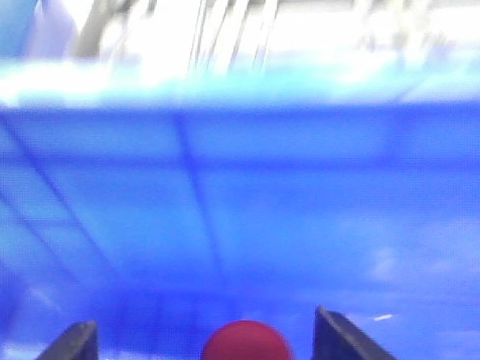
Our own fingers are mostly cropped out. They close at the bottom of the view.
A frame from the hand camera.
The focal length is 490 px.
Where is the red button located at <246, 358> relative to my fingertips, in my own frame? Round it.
0.02 m right, 0.05 m down and 0.07 m forward
